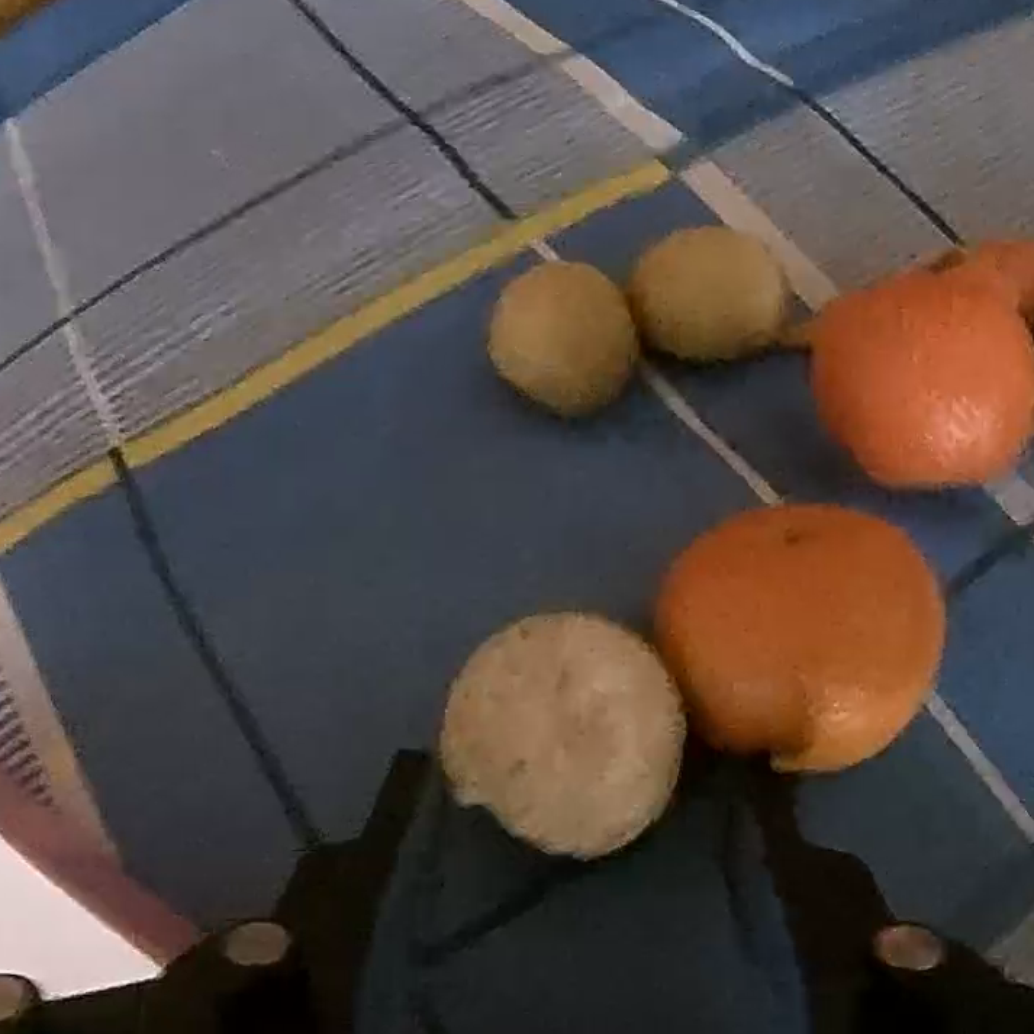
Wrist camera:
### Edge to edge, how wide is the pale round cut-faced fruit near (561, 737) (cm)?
3.3

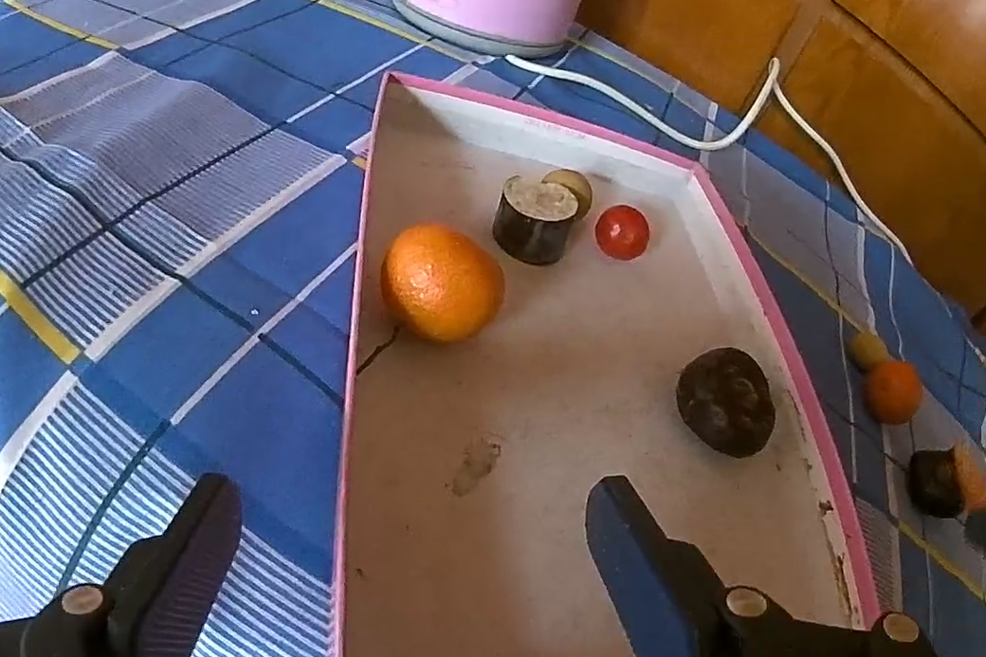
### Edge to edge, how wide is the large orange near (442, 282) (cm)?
3.9

